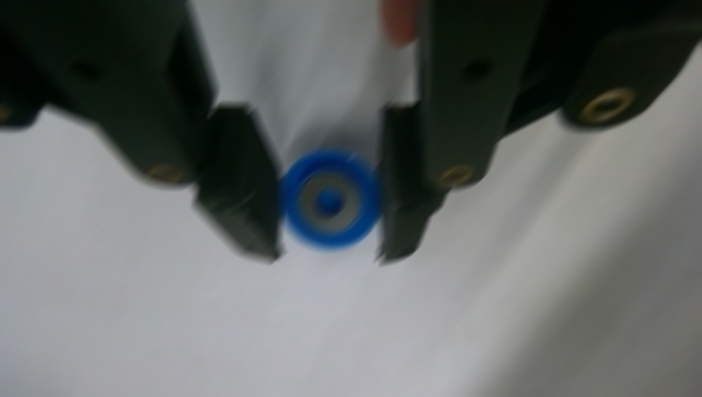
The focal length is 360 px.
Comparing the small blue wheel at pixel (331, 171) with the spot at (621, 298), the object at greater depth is the spot at (621, 298).
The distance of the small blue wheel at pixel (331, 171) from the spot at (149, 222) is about 8.0 centimeters.
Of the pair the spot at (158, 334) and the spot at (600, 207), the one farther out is the spot at (158, 334).
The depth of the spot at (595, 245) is 12.2 centimeters.
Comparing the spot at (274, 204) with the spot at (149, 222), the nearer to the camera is the spot at (274, 204).
